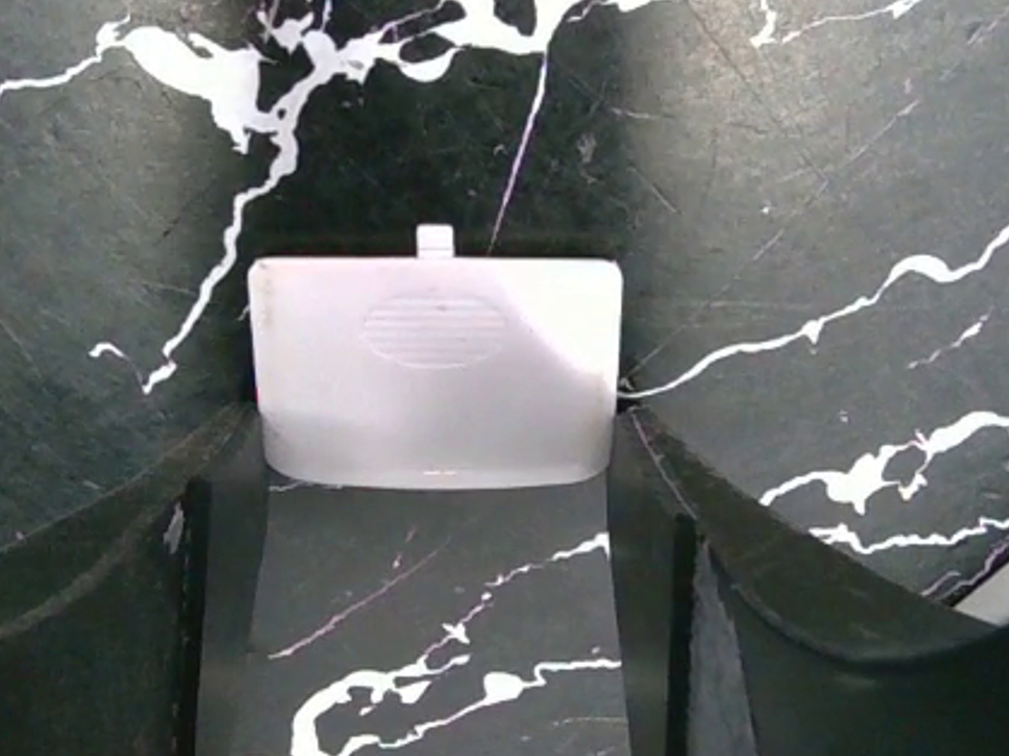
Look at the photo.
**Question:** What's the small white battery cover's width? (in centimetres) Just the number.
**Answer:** 4.8

